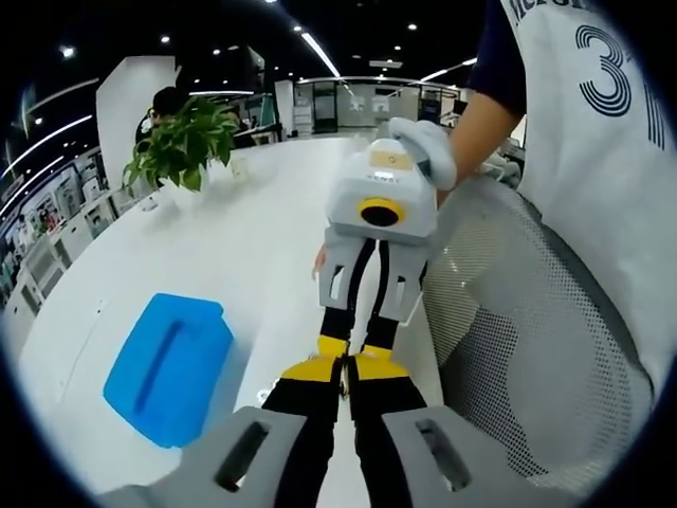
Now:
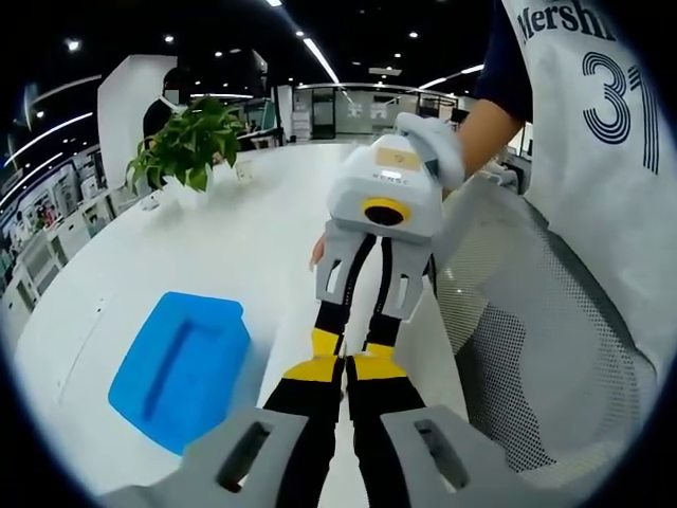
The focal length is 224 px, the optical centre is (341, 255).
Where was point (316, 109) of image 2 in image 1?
[318, 103]
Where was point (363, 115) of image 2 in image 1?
[365, 109]
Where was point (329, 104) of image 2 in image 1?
[330, 98]
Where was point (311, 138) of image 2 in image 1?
[313, 132]
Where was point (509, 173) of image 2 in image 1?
[511, 164]
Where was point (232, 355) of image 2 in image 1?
[212, 354]
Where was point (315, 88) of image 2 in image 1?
[316, 82]
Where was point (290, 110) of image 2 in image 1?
[291, 105]
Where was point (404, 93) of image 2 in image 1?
[406, 86]
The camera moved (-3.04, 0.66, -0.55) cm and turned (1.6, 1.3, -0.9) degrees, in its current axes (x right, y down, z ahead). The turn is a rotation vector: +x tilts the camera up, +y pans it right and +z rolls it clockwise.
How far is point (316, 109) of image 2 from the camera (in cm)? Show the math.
In image 1: (318, 103)
Lens distortion: too large to triangulate
Depth by eye ≈ 537.2 cm
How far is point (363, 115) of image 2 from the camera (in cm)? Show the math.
In image 1: (365, 109)
Lens distortion: too large to triangulate
Depth by eye ≈ 536.1 cm
